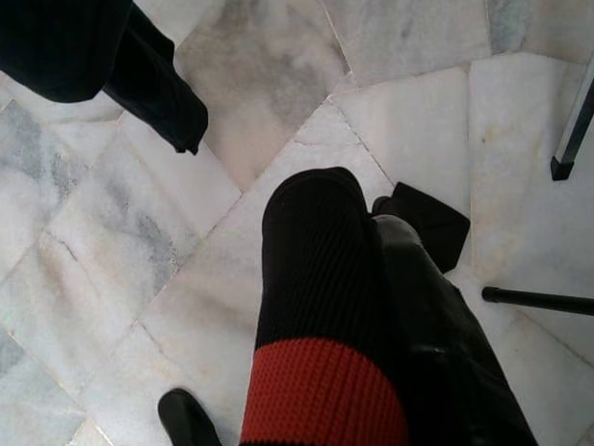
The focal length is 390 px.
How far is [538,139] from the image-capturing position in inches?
25.32

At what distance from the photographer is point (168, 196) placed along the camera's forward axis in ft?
2.42

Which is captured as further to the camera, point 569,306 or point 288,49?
point 288,49

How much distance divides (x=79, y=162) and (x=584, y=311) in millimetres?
877

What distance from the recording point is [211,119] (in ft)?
2.43

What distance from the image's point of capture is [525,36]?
2.197 ft

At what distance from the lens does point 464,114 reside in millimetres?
668

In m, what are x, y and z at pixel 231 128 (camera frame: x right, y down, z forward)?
(-0.124, -0.177, 0.734)

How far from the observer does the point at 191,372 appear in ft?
2.25

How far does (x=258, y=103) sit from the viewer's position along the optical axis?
0.73 m

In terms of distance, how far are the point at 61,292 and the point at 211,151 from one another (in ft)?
1.31

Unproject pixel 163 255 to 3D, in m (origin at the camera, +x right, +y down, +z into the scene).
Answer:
(-0.249, 0.062, 0.724)

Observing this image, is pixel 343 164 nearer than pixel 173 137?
No

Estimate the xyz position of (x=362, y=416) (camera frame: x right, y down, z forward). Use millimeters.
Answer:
(12, 35, 70)

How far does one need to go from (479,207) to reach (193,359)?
559 millimetres

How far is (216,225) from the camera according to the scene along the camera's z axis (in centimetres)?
71.3

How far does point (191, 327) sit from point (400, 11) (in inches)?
27.19

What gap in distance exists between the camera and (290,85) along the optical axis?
0.73 meters

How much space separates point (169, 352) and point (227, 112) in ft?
1.49

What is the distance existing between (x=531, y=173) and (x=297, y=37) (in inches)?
19.09
